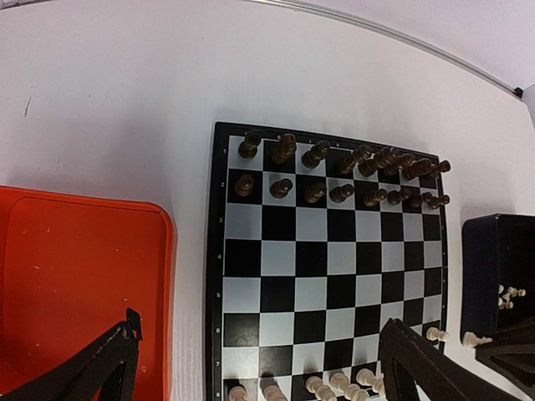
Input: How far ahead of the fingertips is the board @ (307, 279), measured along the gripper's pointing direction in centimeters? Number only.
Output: 13.1
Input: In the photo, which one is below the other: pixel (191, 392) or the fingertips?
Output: Pixel (191, 392)
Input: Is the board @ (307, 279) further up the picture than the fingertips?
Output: Yes
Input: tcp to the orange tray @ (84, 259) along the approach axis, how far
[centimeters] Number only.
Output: 11.5
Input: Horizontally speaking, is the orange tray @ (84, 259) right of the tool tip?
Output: No
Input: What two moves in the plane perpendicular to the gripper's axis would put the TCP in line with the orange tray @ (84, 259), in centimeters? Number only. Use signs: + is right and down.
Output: [-16.1, 6.1]
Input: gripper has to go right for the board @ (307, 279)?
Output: Yes
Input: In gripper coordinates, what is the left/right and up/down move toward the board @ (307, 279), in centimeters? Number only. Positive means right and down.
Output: [4.3, 8.8]
